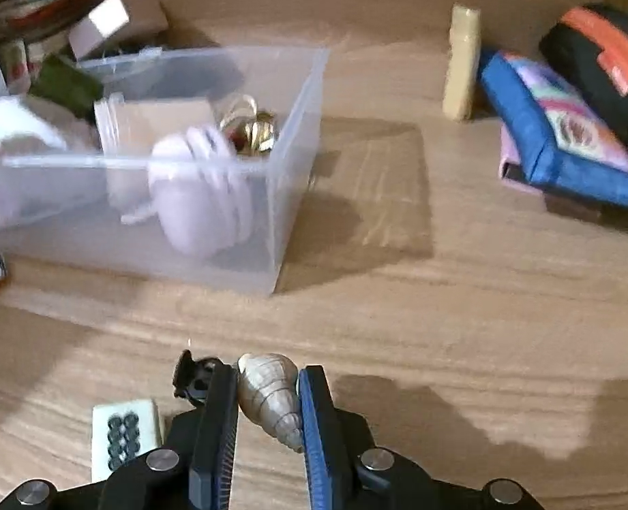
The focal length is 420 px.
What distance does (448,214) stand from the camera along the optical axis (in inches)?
9.67

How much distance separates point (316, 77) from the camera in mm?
221

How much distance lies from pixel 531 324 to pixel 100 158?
0.680 ft

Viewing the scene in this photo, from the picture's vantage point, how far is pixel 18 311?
18.5 cm

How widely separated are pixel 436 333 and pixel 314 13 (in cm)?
31.2

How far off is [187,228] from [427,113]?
269 mm

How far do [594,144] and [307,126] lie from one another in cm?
17.6

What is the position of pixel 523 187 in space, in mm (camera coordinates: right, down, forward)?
(148, -48, 269)

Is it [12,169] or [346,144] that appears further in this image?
[346,144]

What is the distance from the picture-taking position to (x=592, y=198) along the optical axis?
0.211m

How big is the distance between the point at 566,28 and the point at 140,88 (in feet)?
1.102

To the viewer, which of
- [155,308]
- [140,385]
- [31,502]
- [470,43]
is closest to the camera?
[31,502]

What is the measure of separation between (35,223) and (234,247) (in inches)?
4.54

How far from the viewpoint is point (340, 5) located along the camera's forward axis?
340mm

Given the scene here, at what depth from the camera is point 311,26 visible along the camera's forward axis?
357 mm

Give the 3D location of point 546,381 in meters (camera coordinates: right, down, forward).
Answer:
(0.104, 0.053, 0.160)

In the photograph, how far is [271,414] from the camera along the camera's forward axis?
0.108m

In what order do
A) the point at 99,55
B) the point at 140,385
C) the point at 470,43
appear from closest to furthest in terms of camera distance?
the point at 140,385 < the point at 470,43 < the point at 99,55

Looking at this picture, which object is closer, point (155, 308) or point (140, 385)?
point (140, 385)

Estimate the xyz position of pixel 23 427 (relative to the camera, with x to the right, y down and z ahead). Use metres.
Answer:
(-0.121, 0.073, 0.136)

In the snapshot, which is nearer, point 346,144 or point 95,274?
point 95,274

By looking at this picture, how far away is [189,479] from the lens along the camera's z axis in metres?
0.069

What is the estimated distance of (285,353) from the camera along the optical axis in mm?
173
